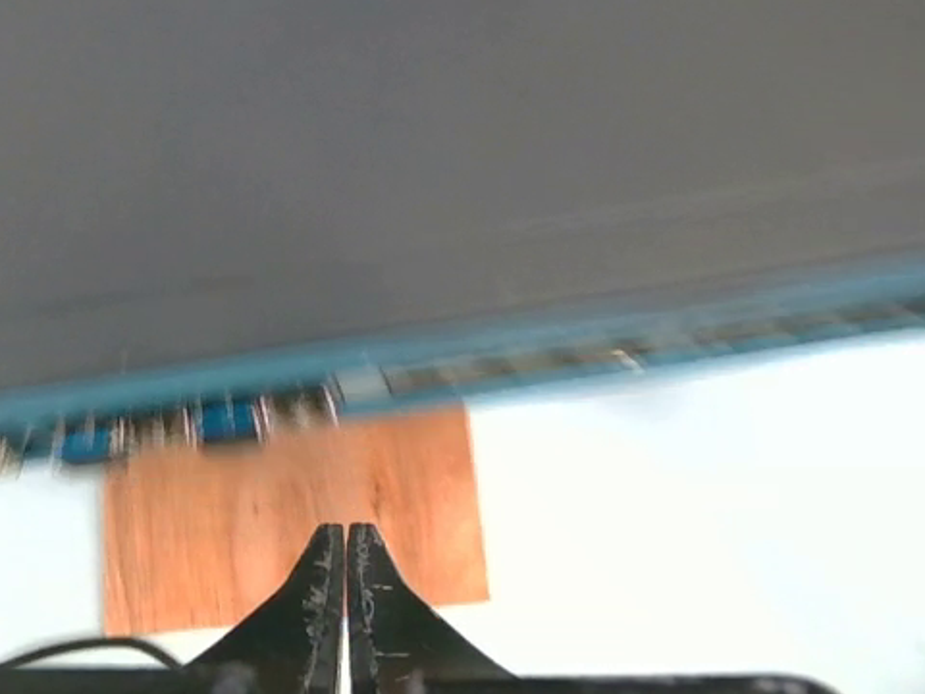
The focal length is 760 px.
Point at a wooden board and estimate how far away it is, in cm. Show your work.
Pixel: (207, 529)
Endpoints: (106, 540), (476, 503)
Size in pixels = sqrt((476 - 106)^2 + (540 - 503)^2) = 372 px
Physical size ≈ 21.8 cm
Depth = focal length * physical size / size in pixels = 760 * 21.8 / 372 = 44.5 cm
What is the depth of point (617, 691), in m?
0.034
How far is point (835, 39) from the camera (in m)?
0.147
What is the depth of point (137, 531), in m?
0.443
